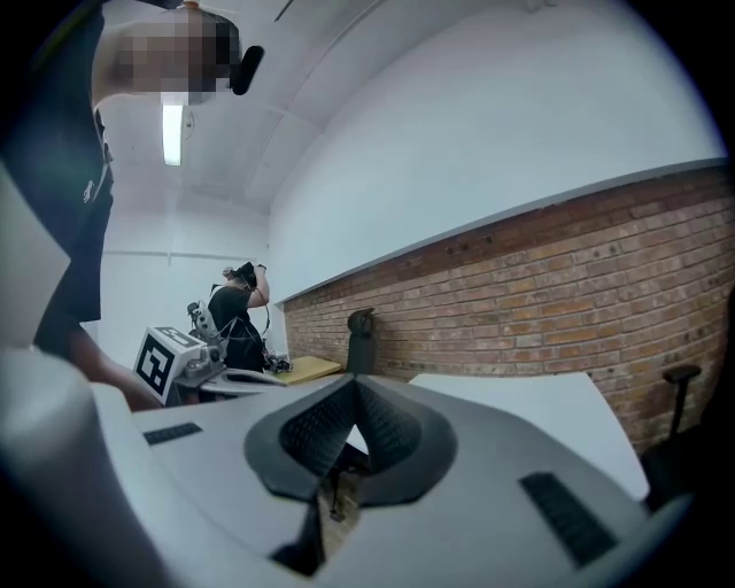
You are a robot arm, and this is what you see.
Compute the depth of point column 254, row 333 in camera coordinates.
about 102.5 centimetres
What's the camera depth reading for point column 420, row 248?
about 89.7 centimetres
From where this photo was taken, how far away is point column 280, row 358?
about 121.6 centimetres
From the camera, how far is point column 256, row 170?
about 166.1 centimetres
